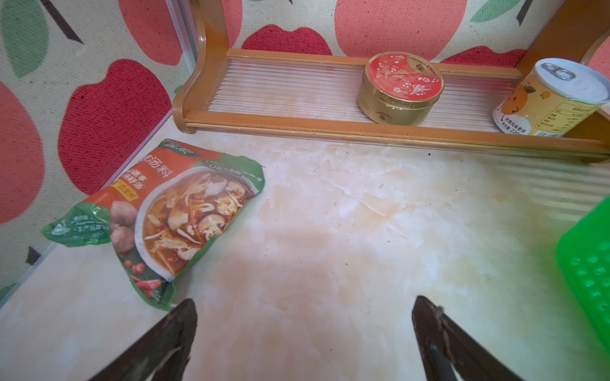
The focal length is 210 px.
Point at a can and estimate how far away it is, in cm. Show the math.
Position in the image: (403, 82)
Edge pixels: (362, 80), (438, 98)
Size in pixels = √((438 − 362)² + (98 − 80)²) = 78 px
Real size ≈ 9.0 cm
Distance = focal length × real size / size in pixels = 210 × 9.0 / 78 = 24.2 cm
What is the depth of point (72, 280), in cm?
15.9
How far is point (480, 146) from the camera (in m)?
0.234
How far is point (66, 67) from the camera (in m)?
0.219
